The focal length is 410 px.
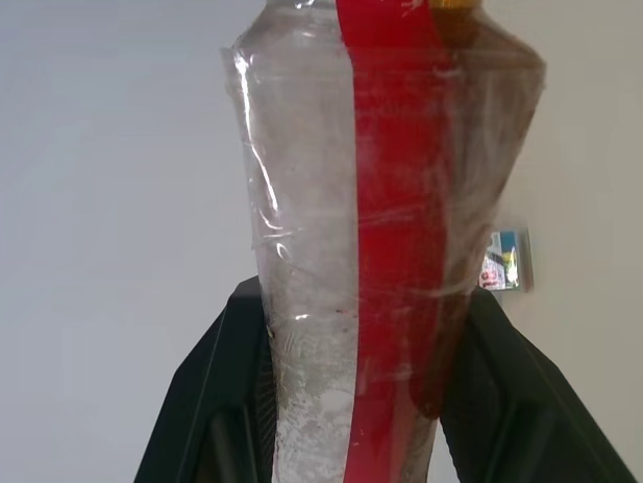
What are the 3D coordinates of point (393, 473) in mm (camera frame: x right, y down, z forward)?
(14, 46, 81)

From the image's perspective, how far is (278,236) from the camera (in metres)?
0.064

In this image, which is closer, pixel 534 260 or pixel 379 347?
pixel 379 347

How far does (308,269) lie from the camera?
0.211ft

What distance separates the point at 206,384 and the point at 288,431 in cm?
2.7

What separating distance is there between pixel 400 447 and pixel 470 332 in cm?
2.8

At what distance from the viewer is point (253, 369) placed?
63mm

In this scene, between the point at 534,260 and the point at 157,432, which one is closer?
the point at 157,432

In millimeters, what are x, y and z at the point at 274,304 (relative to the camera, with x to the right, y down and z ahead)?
(-8, 11, 69)

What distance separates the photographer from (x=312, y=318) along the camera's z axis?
0.220ft

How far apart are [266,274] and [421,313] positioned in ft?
0.085

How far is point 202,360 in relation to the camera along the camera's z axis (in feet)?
0.210

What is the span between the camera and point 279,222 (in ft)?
0.208

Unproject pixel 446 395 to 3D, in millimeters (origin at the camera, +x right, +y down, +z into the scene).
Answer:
(23, 29, 77)

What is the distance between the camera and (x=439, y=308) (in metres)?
0.065

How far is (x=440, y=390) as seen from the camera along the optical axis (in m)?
0.075

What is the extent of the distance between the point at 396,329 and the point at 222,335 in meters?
0.028

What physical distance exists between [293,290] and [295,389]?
2.1cm

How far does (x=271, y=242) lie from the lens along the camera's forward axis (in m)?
0.065

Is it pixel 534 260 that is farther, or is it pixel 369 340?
pixel 534 260
